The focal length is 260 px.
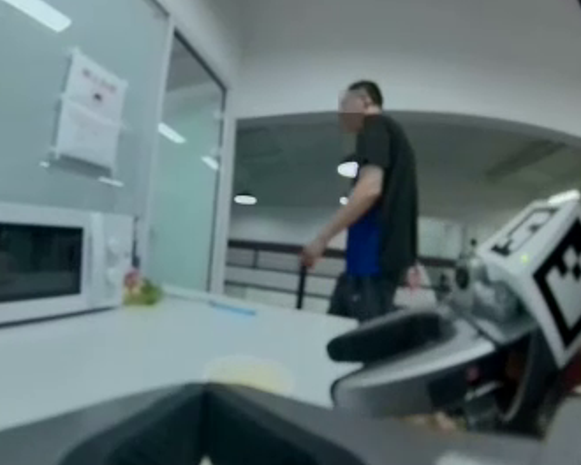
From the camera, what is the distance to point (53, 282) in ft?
1.310

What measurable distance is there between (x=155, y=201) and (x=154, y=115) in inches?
19.45

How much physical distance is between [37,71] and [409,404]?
122.8 cm

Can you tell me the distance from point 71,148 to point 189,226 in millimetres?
1073

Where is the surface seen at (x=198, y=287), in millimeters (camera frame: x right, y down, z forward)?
(-717, 444, 1984)

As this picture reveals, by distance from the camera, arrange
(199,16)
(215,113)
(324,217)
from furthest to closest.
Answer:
(324,217) > (215,113) > (199,16)

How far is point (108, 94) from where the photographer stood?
0.924 meters

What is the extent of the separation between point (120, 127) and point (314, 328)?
116.8 centimetres

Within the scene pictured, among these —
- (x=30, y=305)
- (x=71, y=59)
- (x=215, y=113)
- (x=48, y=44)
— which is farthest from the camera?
(x=215, y=113)

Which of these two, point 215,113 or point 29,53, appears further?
point 215,113

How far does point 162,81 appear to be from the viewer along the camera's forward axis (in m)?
1.274

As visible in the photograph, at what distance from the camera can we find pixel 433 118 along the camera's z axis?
2.196m

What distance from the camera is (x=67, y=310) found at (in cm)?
42.6

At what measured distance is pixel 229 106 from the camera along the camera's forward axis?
223.9cm

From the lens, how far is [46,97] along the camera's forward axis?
0.639m

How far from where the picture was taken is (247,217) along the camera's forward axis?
259.20 inches

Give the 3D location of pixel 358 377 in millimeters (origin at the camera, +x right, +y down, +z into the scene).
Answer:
(42, 80, 143)

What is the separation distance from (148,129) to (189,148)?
51.8 centimetres

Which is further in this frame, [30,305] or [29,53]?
[29,53]

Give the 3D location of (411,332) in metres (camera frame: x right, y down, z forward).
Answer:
(0.103, 0.079, 0.217)

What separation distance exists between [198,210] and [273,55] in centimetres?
168.5

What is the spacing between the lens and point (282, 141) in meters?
5.806
